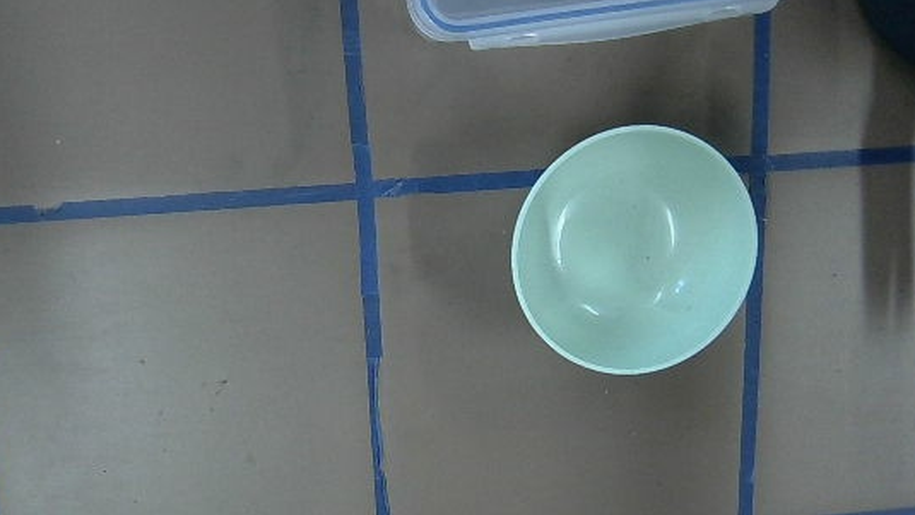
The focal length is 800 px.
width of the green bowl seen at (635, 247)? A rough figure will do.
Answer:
5 in.
